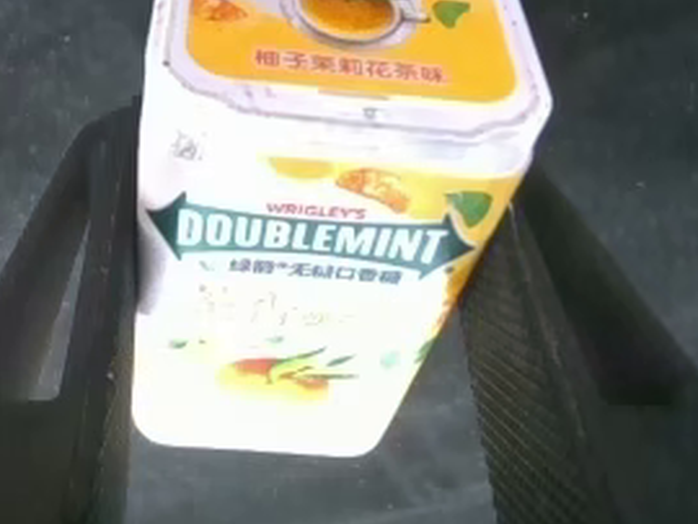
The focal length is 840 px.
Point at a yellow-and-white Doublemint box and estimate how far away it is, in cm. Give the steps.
Pixel: (329, 220)
Endpoints: (137, 160), (515, 190)
Apparent size = sqrt((515 - 137)^2 + (190 - 160)^2) = 379 px
Real size ≈ 4.5 cm
Distance from the camera = focal length * real size / apparent size = 840 * 4.5 / 379 = 10.0 cm
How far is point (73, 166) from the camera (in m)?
0.121
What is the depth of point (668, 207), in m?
0.145
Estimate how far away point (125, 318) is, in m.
0.106
